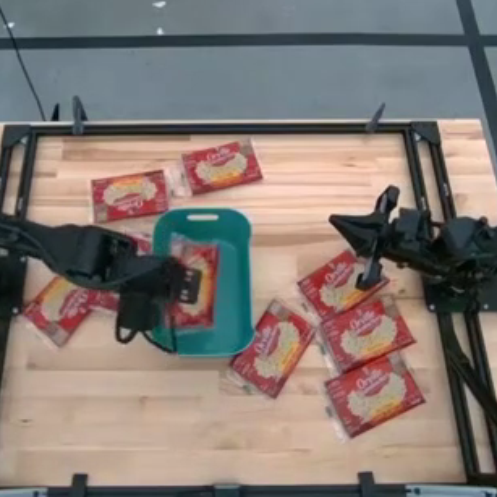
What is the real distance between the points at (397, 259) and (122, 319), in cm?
45.1
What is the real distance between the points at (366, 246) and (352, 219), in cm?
5.4
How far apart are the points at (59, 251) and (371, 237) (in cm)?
47.1
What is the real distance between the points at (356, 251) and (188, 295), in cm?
28.9
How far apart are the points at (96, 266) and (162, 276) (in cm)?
8.9
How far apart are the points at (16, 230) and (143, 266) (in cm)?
16.9
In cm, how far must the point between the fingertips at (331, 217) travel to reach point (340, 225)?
2.2
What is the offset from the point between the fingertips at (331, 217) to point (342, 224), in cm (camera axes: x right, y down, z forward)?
1.6, 1.0, -1.3
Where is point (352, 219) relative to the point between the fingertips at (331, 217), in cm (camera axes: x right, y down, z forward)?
3.2, 0.2, -0.9
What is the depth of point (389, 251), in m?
0.82
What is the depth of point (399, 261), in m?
0.83
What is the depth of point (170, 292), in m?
0.71
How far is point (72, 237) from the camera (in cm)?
68.2
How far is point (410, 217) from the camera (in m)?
0.78
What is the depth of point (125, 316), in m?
0.81
